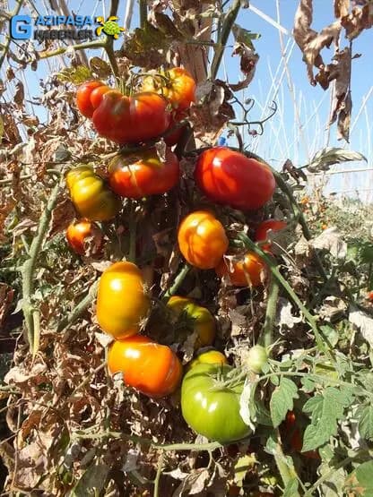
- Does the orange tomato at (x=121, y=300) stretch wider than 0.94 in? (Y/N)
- Y
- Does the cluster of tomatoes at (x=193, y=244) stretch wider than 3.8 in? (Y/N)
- Y
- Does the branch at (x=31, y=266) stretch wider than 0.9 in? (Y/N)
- N
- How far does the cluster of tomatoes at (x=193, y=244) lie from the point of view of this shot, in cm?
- The depth is 69.1 cm.
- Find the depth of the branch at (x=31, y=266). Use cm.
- 73.6 cm, roughly.
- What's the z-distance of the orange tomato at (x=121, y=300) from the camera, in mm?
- Maybe 684 mm.
